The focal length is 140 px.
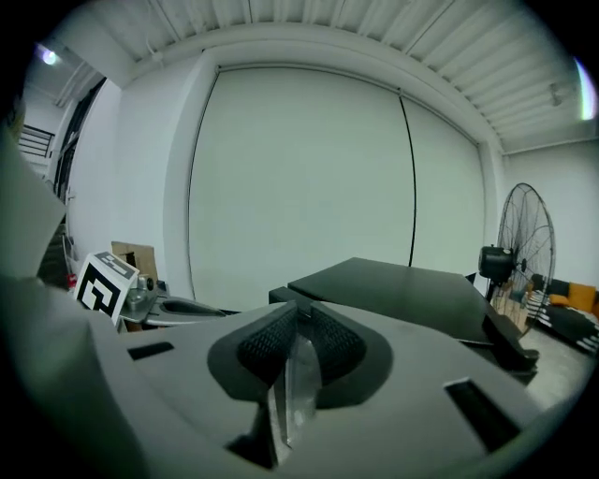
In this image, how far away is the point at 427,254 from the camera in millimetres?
1050

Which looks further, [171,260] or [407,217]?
[407,217]

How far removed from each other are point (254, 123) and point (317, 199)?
72.3 centimetres

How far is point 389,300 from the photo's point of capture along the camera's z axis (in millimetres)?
204

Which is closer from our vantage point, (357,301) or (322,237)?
(357,301)

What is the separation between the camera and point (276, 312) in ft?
0.311

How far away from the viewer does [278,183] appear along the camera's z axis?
2.924 feet

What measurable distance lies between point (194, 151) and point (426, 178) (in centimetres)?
194.3

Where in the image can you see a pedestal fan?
(519, 246)

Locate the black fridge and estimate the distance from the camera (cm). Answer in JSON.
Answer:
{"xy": [401, 292], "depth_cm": 23.2}

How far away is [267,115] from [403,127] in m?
1.188

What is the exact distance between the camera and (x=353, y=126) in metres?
0.900

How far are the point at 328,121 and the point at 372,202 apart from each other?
2.279 ft

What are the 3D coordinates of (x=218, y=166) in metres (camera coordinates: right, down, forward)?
(-0.579, -0.463, 0.843)

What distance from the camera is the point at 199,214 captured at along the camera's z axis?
0.860m

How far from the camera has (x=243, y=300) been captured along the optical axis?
3.082ft

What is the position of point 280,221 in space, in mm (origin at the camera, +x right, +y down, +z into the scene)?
(-143, -83, 913)

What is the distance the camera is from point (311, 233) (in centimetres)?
93.7

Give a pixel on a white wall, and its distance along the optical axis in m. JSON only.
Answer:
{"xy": [300, 178], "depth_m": 0.900}

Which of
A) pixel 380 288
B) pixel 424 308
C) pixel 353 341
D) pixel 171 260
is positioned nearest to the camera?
pixel 353 341
